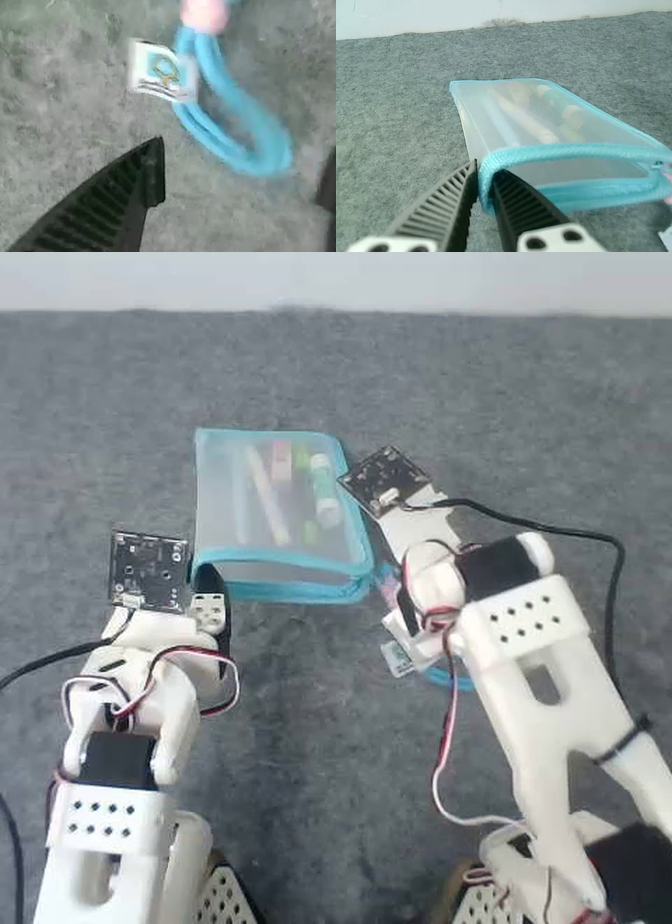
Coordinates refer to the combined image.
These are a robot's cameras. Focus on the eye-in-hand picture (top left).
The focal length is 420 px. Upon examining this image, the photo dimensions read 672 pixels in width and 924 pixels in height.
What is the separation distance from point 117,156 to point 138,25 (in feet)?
0.21

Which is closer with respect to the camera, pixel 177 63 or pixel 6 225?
pixel 177 63

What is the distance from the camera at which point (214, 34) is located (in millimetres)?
187

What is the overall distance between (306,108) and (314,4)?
49 millimetres

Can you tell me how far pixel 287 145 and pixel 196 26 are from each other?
0.07 metres

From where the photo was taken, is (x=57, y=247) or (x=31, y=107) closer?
(x=57, y=247)

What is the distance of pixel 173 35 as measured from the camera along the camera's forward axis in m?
0.19

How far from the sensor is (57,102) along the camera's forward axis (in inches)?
8.00

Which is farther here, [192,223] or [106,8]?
[192,223]

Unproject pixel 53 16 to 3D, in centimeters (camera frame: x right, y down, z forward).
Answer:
(-5.1, -4.9, 19.1)

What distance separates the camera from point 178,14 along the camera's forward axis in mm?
188

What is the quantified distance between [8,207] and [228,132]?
0.11 metres

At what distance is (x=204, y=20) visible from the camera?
18.0 cm

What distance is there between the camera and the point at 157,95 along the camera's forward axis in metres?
0.20

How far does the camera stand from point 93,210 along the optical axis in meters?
0.10

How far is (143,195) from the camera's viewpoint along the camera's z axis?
118mm

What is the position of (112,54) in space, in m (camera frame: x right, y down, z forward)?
(-0.025, -0.033, 0.195)
